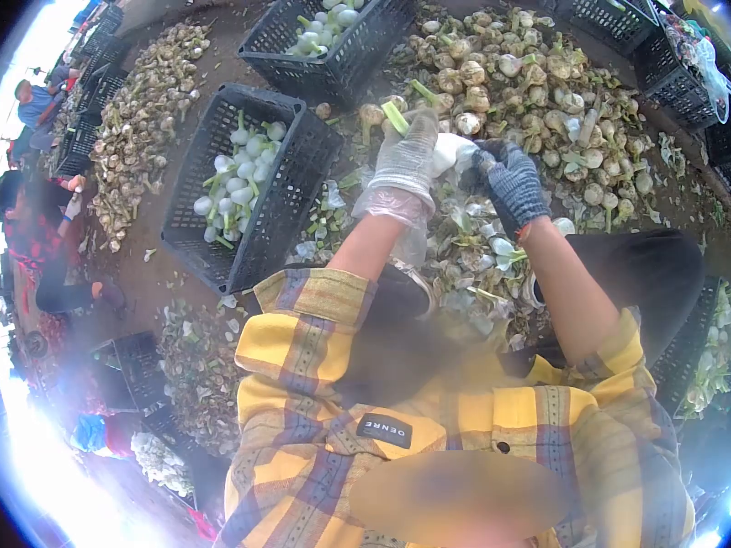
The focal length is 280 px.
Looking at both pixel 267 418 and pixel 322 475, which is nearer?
pixel 322 475

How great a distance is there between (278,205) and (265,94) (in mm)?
255

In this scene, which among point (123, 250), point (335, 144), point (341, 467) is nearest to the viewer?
point (341, 467)

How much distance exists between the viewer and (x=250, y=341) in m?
0.254

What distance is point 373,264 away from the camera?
0.273m

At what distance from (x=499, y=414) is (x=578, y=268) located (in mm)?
161

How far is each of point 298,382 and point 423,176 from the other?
0.725 ft

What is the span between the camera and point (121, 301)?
1002mm

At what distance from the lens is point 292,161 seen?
0.552 metres

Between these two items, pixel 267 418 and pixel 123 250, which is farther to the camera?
pixel 123 250

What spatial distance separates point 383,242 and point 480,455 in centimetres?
21.7

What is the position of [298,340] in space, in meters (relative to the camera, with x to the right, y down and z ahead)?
(-0.063, 0.062, 0.254)

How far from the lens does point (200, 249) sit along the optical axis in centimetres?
64.5

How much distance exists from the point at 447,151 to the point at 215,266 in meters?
0.597

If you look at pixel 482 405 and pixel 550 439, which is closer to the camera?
pixel 550 439

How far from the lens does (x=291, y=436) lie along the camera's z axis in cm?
20.0

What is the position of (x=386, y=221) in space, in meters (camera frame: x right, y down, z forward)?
(0.020, -0.051, 0.270)

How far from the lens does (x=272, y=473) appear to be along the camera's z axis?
15.8 cm

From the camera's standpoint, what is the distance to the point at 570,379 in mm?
246

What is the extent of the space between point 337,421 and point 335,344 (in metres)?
0.076

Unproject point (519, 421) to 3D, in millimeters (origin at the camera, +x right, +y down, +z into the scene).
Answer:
(133, 131, 195)

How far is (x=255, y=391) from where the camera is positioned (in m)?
0.241

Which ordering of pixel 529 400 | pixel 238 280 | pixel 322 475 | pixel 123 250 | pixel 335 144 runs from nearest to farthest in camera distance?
1. pixel 322 475
2. pixel 529 400
3. pixel 238 280
4. pixel 335 144
5. pixel 123 250
